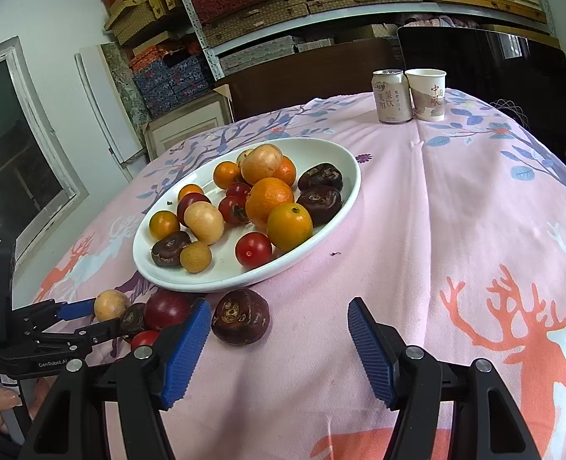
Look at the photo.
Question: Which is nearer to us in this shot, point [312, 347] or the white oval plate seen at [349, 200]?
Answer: point [312, 347]

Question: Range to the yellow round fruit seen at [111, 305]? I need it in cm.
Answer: about 20.1 centimeters

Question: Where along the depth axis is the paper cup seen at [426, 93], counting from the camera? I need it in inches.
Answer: about 12.6 inches

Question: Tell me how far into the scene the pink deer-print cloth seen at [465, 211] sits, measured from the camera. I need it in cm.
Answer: about 18.0 centimeters

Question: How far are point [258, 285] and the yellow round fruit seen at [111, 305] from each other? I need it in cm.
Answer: about 15.2 centimeters

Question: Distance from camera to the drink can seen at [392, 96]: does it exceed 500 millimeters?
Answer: no

